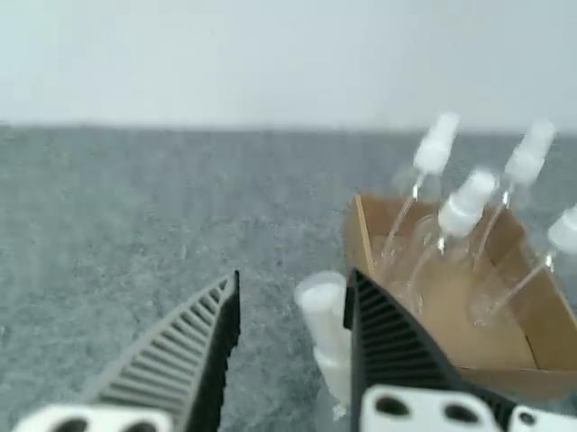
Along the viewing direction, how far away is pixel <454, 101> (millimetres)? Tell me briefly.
The distance from the camera to pixel <454, 101> is 510mm.
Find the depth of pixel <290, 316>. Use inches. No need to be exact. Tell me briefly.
The distance between the lens and pixel <290, 316> is 12in.
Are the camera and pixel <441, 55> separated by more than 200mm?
Yep
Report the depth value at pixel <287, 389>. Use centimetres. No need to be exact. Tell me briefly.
In camera coordinates, pixel <287, 389> has a depth of 27cm.
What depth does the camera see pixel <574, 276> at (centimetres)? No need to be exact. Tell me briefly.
The distance from the camera to pixel <574, 276> is 34cm.
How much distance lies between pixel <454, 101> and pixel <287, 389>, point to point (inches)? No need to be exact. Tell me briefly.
Measured in 3D, the distance from pixel <454, 101> to pixel <287, 389> is 16in.
